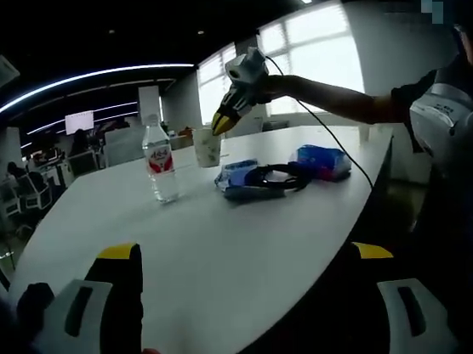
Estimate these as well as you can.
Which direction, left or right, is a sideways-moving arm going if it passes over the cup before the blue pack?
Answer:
right
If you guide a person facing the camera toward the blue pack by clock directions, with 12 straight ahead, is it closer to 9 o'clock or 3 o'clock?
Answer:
9 o'clock
